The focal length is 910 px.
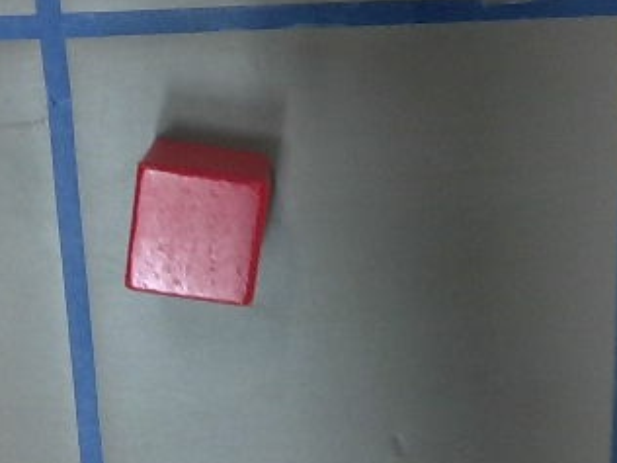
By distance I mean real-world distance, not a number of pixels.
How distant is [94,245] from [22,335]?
0.053m

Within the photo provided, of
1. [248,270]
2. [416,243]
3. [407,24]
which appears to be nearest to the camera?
[248,270]

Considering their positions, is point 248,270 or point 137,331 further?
point 137,331

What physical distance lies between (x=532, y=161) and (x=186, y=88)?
14.9 centimetres

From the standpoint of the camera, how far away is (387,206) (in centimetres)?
38.9

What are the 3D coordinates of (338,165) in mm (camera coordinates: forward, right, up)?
(382, 13, 28)

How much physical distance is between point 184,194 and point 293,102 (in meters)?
0.070

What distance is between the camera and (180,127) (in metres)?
0.374

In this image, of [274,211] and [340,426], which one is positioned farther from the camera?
[340,426]

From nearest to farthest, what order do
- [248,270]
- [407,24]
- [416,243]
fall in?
[248,270]
[407,24]
[416,243]

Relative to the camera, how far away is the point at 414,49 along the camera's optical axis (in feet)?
1.213

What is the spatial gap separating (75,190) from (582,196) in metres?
0.216

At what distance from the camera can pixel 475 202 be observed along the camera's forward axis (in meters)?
0.390

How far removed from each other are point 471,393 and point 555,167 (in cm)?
10.8

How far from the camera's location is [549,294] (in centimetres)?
40.4

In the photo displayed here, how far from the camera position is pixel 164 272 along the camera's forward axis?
343mm

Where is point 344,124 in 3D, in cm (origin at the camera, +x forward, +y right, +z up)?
(37.7, 1.5, 4.5)

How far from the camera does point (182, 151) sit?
360 millimetres

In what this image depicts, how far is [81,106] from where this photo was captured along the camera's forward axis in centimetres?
36.9

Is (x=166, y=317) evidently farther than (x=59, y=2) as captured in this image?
Yes

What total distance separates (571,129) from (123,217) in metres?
0.192

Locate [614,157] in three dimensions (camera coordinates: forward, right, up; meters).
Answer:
(0.387, 0.129, 0.032)

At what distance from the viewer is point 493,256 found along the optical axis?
1.304ft
